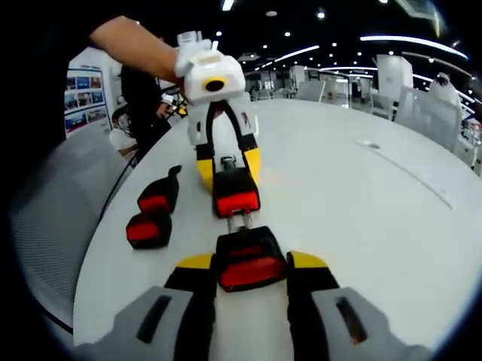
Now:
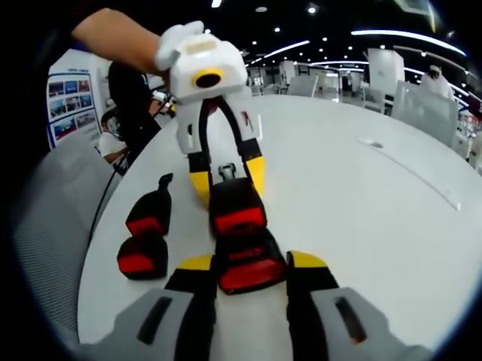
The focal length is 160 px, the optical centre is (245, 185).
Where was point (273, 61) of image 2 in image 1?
[284, 65]
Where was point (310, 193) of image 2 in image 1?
[303, 184]
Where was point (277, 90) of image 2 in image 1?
[287, 94]
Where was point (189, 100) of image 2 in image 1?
[199, 102]
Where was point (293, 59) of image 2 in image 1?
[303, 63]
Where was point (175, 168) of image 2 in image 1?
[184, 160]
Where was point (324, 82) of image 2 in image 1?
[334, 88]
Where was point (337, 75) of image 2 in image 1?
[347, 81]
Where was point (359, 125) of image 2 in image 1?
[361, 128]
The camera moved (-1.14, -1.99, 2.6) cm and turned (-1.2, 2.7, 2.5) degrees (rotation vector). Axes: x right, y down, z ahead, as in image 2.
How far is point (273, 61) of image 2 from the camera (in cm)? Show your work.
Same point in image 1: (284, 65)
Lens distortion: too large to triangulate
Depth ≈ 469.7 cm
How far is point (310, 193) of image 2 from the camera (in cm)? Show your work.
Same point in image 1: (303, 184)
Lens distortion: small
With the camera's turn undone = (303, 184) rotated by (1.2, -2.7, -2.5) degrees = (294, 178)
Shift in x = 294 - 310 = -16 px
Pixels from centre = 294 - 245 = 49 px
Depth = (focal length · move right - pixels from centre · move ahead) / shift = (160 · (-1.14) - 49 · 2.6) / (-16) = (-182.4 - 127.4) / (-16) = -309.8 / (-16) = 19.4 cm
